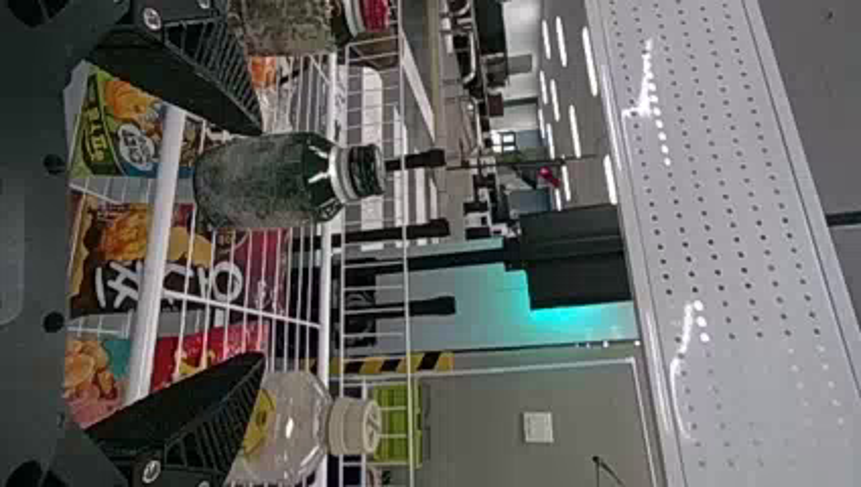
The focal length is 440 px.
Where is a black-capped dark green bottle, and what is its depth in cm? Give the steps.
Pixel: (260, 179)
Edges: (193, 180), (384, 180)
Apparent size = 384 - 193 = 191 px
Real size ≈ 13.5 cm
Distance = focal length · real size / apparent size = 440 · 13.5 / 191 = 31.1 cm
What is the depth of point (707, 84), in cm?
50.4
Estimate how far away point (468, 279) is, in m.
2.213
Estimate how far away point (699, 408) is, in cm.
41.3
